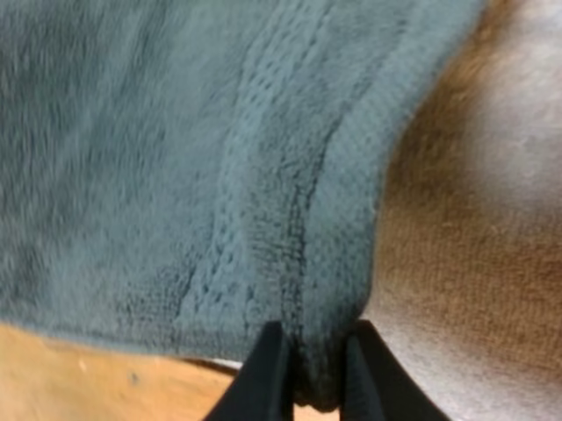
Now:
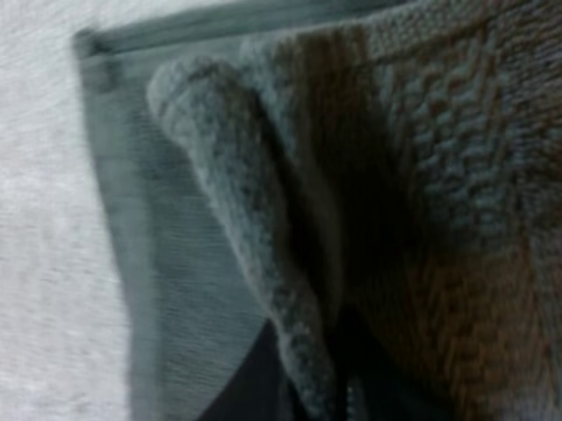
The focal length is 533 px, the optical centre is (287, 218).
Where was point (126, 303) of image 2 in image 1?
out of view
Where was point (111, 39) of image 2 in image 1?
out of view
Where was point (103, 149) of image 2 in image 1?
out of view
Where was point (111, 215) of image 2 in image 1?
out of view
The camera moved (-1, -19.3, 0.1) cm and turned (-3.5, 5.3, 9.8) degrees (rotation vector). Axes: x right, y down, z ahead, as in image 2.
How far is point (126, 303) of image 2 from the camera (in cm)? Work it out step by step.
Same point in image 1: out of view, so can't triangulate
Depth ≈ 17.6 cm
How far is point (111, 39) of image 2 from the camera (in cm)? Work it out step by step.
Same point in image 1: out of view, so can't triangulate
Depth ≈ 15.5 cm
